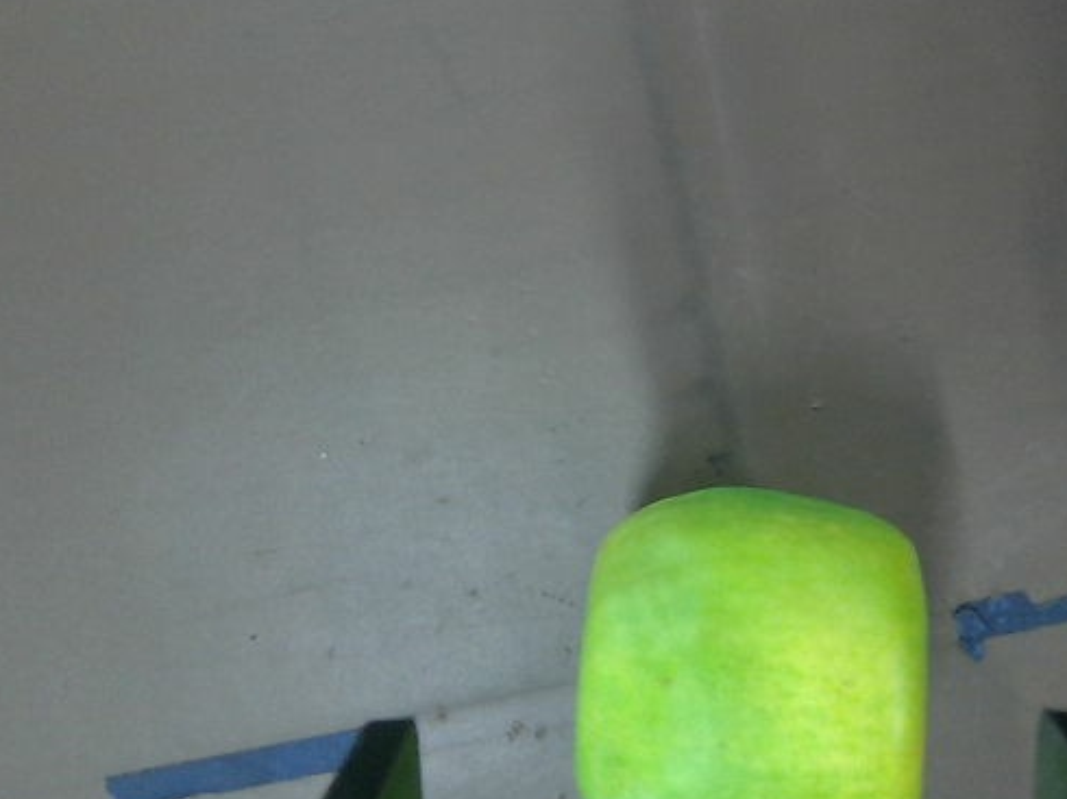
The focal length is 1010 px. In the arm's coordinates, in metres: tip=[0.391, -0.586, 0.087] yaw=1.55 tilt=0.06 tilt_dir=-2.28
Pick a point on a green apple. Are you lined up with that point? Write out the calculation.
Green apple: pixel (752, 721)
Going straight down, the gripper lands at: (721, 698)
Error right in the image: about 0.005 m
Error up in the image: about -0.003 m
Image right, in the arm's axes = (cos(yaw), sin(yaw)) = (cos(1.55), sin(1.55)) = (0.021, 1.000)
Image up, in the arm's axes = (-sin(yaw), cos(yaw)) = (-1.000, 0.021)
Move = error right * image right + error up * image up = 0.005 * (0.021, 1.000) + (-0.003) * (-1.000, 0.021) = (0.003, 0.005) m
Goal = tip + move = (0.391, -0.586) + (0.003, 0.005) = (0.394, -0.581) m
Distance to move = sqrt(0.003^2 + 0.005^2) = 0.006 m
Lined up (within 0.02 m)? 0.006 < 0.02, so yes
